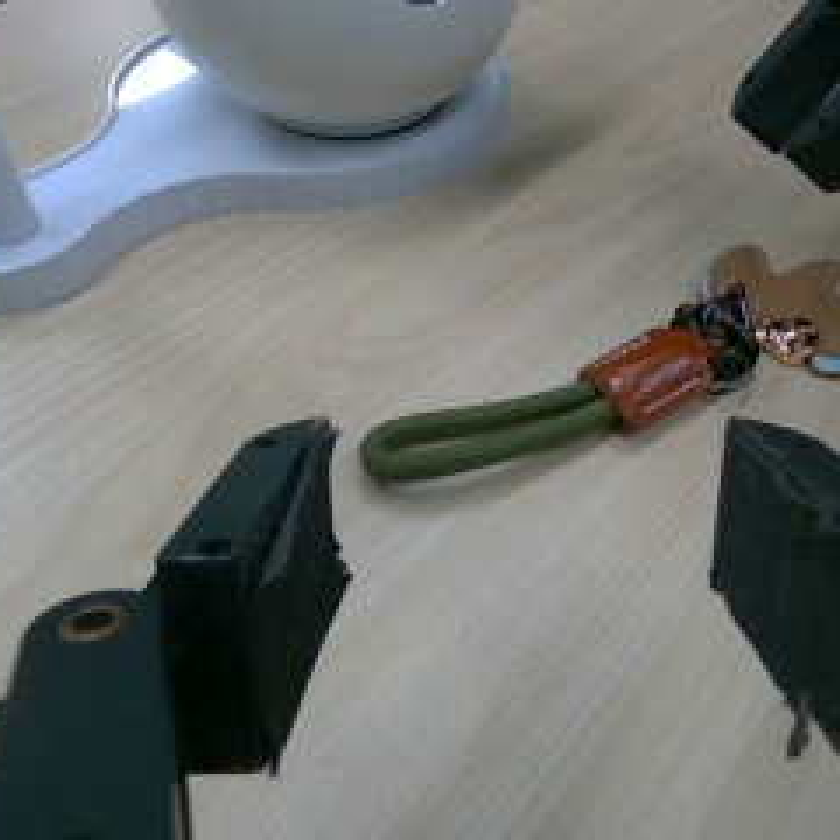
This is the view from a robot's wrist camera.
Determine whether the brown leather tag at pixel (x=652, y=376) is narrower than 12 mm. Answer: no
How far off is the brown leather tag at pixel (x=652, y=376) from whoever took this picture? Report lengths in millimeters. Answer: 209 mm
